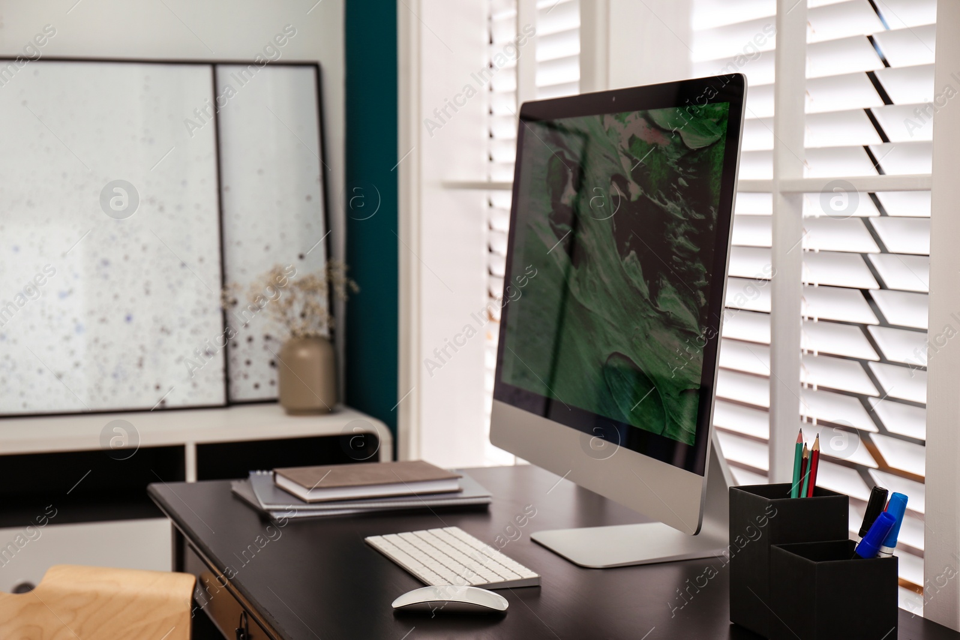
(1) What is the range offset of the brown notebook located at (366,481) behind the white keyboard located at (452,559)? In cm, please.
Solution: Roughly 24cm farther from the camera.
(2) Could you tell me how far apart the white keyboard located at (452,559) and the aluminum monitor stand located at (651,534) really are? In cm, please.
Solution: My estimate is 24cm.
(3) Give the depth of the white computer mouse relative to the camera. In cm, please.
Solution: Maybe 138cm.
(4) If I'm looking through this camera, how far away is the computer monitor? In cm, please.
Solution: Roughly 152cm.
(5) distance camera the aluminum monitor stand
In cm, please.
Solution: Approximately 161cm.
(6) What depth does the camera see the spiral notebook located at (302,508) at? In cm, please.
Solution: Estimated at 169cm.
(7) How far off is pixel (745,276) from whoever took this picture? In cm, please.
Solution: Looks like 175cm.
